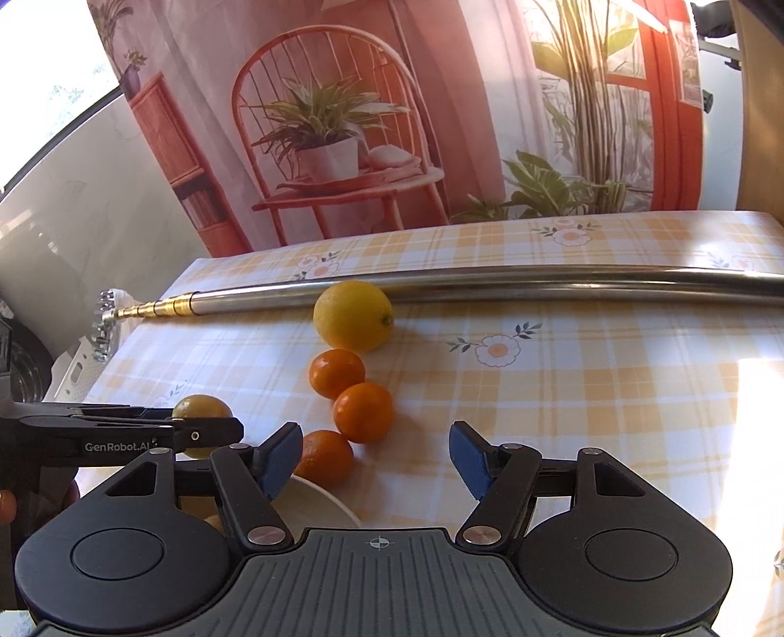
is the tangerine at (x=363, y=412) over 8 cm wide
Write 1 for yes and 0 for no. 0
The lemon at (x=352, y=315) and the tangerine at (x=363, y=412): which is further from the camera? the lemon
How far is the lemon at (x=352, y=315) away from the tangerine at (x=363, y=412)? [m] approximately 0.075 m
